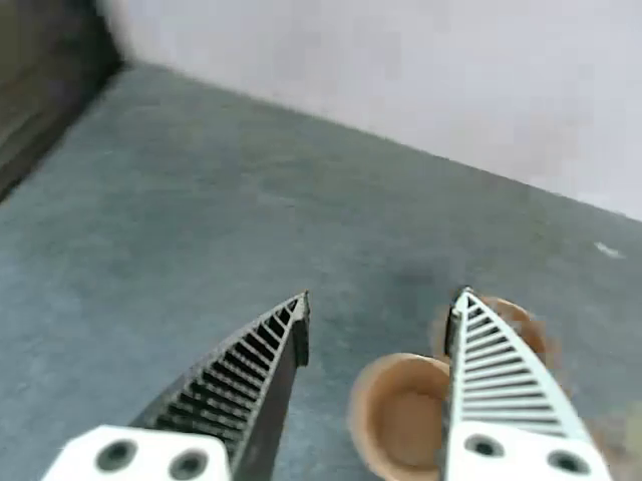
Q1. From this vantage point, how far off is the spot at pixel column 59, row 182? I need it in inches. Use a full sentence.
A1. The distance between the lens and the spot at pixel column 59, row 182 is 18.5 in.

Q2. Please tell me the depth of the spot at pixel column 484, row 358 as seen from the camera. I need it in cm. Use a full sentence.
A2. The estimated depth of the spot at pixel column 484, row 358 from the camera is 9.9 cm.

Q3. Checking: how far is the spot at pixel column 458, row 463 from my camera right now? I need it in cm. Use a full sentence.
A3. The spot at pixel column 458, row 463 sits 7.0 cm from the camera.

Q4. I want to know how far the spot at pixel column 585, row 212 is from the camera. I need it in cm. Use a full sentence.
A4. The estimated depth of the spot at pixel column 585, row 212 from the camera is 46.7 cm.

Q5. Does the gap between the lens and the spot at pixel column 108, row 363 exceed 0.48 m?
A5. No.

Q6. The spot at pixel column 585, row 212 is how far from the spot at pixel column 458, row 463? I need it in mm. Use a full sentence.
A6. Measured in 3D, the distance from the spot at pixel column 458, row 463 to the spot at pixel column 585, row 212 is 473 mm.

